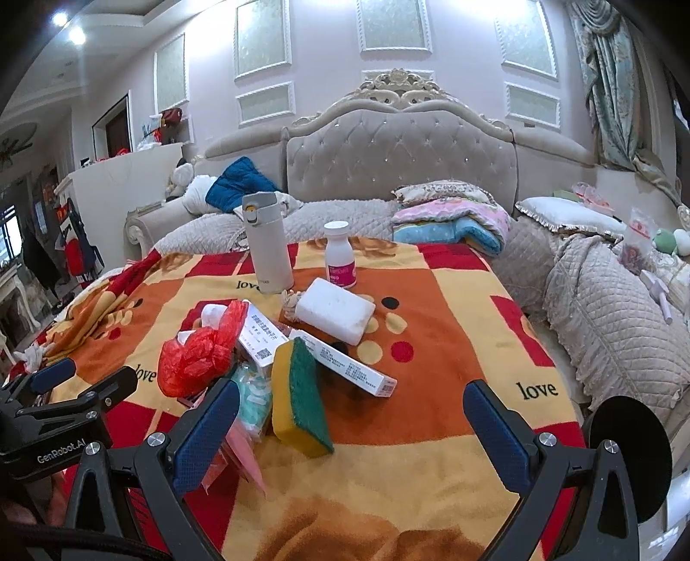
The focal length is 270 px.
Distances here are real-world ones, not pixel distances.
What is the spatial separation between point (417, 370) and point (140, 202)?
2.02 meters

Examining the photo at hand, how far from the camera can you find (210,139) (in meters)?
1.65

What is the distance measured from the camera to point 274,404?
19.3 cm

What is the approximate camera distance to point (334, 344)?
33.2 centimetres

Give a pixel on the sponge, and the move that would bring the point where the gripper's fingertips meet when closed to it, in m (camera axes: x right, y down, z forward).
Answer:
(300, 397), offset (-0.038, 0.035, 0.071)

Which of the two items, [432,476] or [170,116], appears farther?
[170,116]

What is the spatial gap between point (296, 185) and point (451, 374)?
1.62 m

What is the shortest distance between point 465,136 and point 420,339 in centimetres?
147.6

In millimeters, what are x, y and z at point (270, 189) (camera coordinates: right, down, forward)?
(-496, -757, 1558)

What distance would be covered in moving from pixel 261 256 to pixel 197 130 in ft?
7.08

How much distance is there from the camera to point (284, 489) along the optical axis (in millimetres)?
182

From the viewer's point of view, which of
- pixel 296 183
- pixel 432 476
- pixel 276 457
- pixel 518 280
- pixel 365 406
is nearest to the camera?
pixel 432 476

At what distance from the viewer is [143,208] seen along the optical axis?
4.140 feet

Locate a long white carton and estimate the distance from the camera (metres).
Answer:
(345,360), 0.249 metres

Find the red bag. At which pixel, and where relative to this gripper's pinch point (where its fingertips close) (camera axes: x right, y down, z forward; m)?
[196, 358], offset (-0.142, 0.012, 0.089)

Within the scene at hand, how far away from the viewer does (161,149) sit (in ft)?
4.64

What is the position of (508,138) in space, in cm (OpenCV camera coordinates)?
(102.7, -107.1, 121.0)

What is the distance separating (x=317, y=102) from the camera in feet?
4.70

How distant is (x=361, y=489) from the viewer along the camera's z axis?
0.18m

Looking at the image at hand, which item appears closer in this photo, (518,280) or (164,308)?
(164,308)
